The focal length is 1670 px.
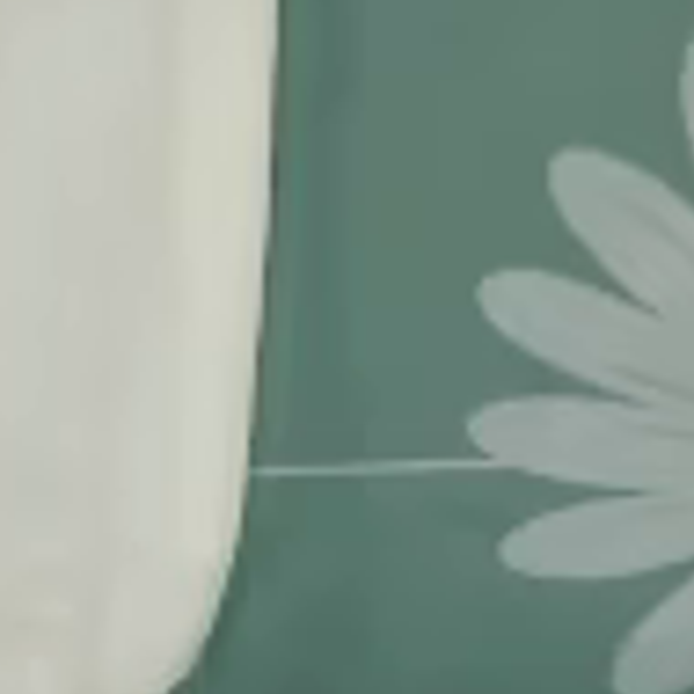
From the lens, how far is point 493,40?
0.738ft

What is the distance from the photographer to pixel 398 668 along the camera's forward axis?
0.29 m

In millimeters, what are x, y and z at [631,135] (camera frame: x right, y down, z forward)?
(38, -28, 227)

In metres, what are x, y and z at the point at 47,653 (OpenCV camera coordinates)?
(-0.056, 0.057, 0.307)

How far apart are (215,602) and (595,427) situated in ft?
0.26

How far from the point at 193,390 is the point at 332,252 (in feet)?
0.12

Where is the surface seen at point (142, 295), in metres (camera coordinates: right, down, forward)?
(-0.031, -0.008, 0.261)

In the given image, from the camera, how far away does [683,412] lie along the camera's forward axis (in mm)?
248

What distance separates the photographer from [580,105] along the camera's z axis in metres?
0.23

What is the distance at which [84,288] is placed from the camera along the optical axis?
0.26 meters

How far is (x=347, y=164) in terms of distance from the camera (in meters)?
0.24

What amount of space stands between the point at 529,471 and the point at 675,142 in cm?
6.0

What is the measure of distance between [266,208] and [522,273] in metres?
0.04

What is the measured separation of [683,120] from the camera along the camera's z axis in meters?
0.22

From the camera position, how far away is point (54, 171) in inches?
9.94

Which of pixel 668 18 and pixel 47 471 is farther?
pixel 47 471

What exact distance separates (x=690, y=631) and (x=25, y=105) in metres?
0.13

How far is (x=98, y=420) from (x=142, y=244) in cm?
3.6

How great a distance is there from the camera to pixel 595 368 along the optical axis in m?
0.25
